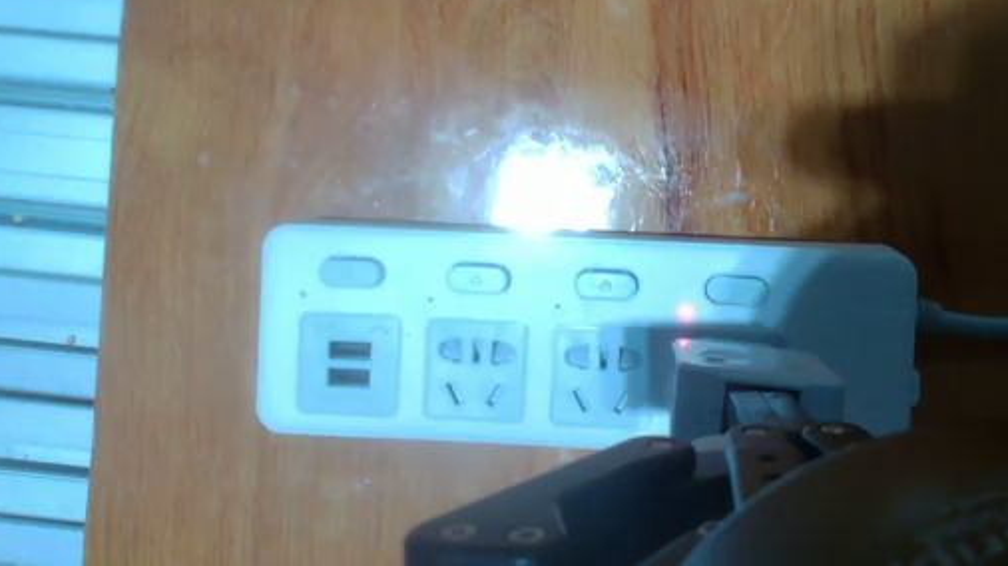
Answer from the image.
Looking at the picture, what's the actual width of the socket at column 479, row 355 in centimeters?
3.2
